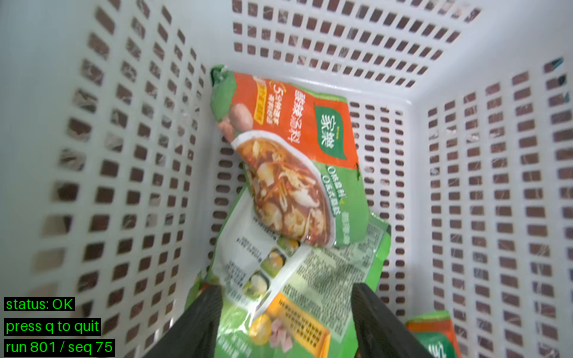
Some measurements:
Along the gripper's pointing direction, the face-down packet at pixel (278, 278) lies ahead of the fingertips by 0.03 metres.
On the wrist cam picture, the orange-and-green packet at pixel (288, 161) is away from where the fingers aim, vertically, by 0.03 metres up.
